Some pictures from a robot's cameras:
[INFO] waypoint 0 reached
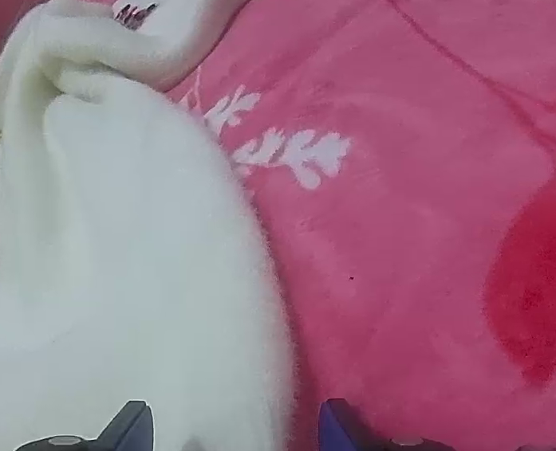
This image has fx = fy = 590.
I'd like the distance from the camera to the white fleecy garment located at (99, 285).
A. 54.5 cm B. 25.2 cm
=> B
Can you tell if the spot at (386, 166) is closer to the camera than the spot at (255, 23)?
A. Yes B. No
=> A
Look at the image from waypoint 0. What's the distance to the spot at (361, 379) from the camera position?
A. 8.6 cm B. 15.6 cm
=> B
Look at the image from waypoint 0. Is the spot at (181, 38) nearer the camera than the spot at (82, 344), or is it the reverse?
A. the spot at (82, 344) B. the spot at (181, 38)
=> A
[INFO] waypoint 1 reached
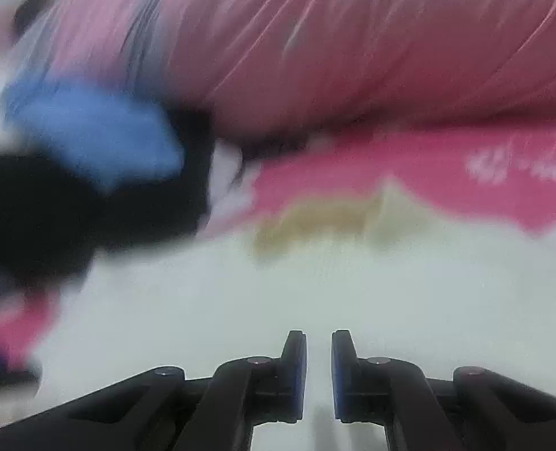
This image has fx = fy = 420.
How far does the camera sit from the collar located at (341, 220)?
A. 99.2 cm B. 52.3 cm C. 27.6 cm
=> C
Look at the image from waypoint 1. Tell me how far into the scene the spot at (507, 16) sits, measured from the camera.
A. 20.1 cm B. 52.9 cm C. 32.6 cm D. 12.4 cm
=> C
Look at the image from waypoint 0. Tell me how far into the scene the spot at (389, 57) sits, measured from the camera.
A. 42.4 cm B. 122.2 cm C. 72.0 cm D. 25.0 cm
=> D
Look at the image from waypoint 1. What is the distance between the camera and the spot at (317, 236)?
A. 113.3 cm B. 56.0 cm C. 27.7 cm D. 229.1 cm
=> C
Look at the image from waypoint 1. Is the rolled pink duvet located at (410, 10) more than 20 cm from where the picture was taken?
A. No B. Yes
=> B
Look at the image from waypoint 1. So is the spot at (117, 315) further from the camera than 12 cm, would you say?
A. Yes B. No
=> A
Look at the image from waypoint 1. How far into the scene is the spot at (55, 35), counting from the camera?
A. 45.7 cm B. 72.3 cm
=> A
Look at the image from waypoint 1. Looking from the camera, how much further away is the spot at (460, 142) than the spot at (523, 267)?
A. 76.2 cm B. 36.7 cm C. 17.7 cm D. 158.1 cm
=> C
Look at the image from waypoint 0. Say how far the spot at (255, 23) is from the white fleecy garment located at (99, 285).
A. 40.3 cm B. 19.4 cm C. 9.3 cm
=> B
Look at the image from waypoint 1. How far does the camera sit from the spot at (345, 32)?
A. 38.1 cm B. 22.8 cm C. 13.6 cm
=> A
